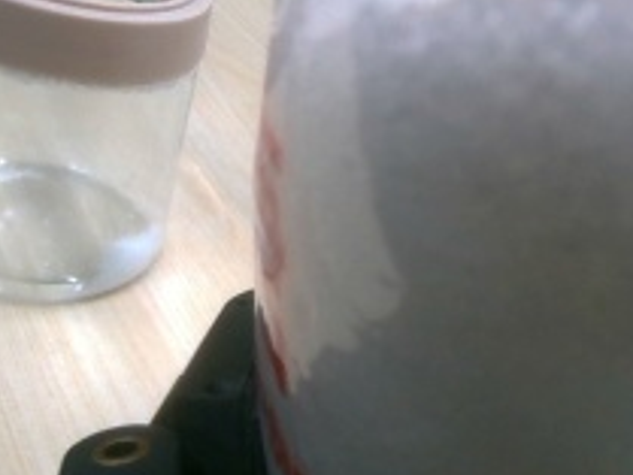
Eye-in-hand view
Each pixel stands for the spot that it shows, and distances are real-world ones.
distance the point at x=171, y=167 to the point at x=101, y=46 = 5.5cm
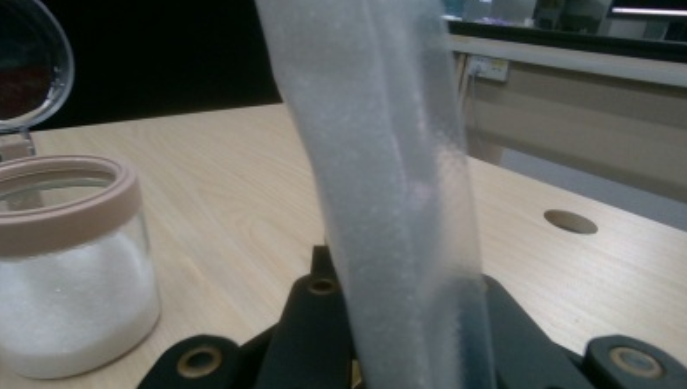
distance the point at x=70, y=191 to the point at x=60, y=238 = 5.2cm
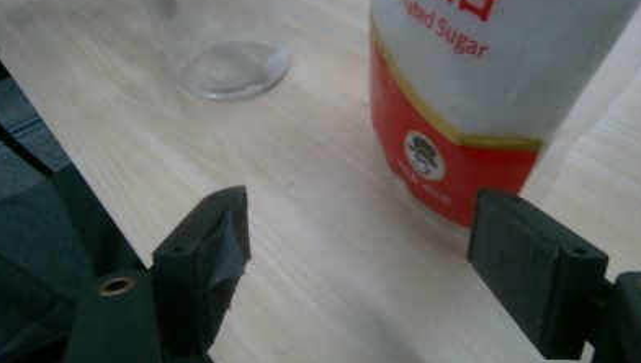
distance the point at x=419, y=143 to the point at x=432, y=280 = 5.9cm
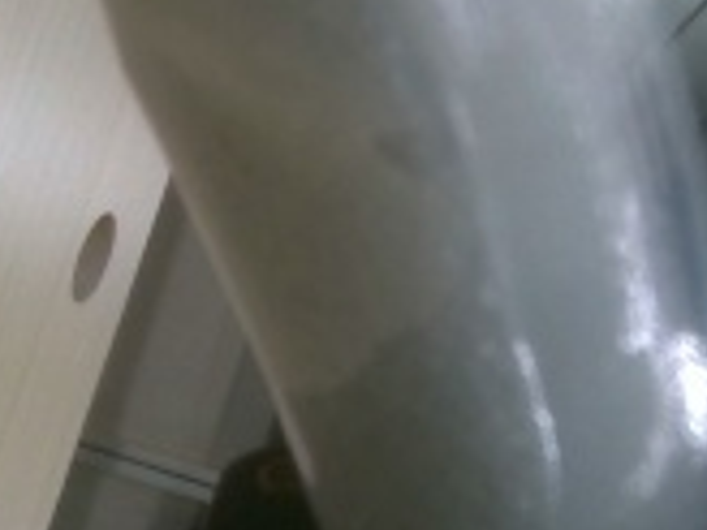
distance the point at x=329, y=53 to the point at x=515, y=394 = 2.7cm
